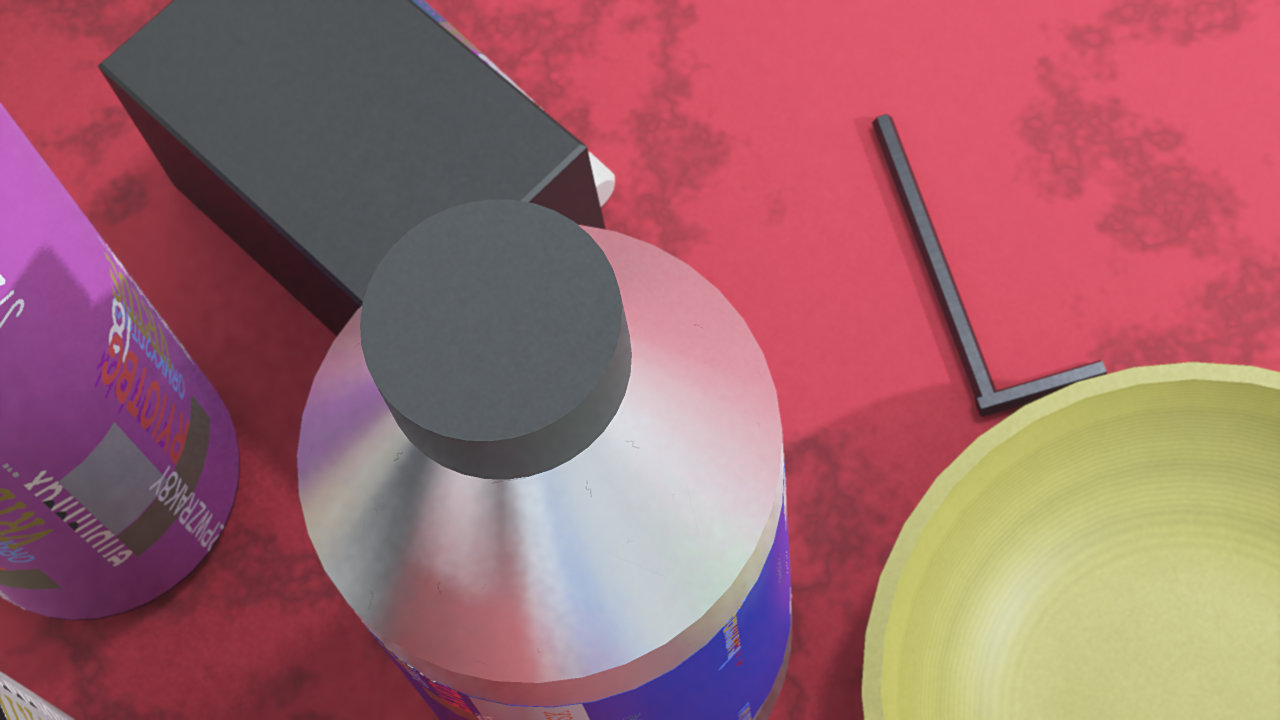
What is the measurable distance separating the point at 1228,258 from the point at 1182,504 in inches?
2.05

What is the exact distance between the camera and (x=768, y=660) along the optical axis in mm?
315

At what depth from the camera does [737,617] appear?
273 millimetres

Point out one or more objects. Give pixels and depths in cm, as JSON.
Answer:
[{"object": "bottle", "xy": [553, 476], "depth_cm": 24.0}, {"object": "block", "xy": [336, 132], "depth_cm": 34.3}]

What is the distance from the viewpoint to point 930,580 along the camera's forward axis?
0.34 meters

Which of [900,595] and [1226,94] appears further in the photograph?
[1226,94]

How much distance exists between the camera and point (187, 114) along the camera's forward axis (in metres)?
0.35

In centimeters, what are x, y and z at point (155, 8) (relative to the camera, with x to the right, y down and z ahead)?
(-9.9, -7.2, 41.2)

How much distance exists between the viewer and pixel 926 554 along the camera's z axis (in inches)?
13.11

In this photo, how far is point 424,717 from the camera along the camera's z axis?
351mm

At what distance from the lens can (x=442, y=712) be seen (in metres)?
0.30

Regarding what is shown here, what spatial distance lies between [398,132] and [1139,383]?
0.13 metres

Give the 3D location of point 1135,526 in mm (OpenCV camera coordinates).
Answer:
(85, 29, 348)

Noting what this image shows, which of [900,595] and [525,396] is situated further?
[900,595]

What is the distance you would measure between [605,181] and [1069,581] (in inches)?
4.40

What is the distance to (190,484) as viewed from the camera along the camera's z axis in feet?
1.12

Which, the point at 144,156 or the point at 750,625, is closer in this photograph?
the point at 750,625

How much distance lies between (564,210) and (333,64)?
0.154 ft
